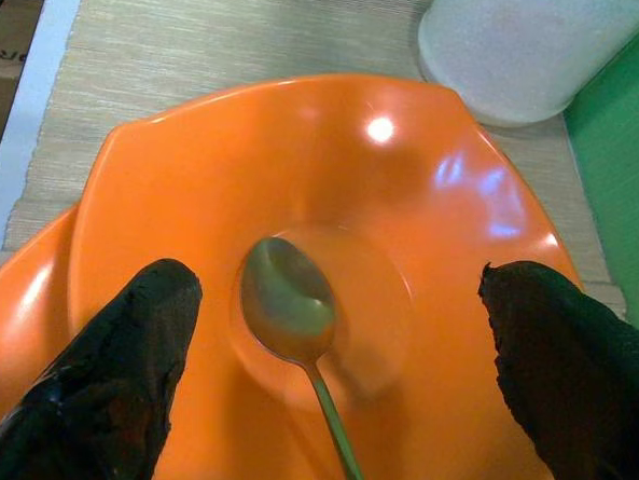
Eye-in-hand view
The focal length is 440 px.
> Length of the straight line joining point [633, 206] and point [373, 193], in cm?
13.4 cm.
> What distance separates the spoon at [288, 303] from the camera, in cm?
17.8 cm.
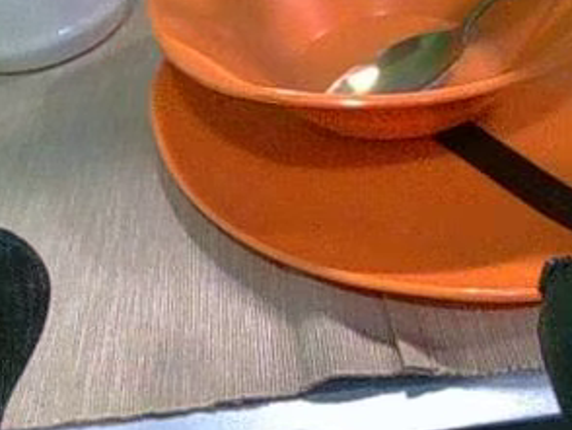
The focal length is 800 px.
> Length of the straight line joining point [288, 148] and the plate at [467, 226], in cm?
7.5 cm.
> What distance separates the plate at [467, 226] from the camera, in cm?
26.3 cm.
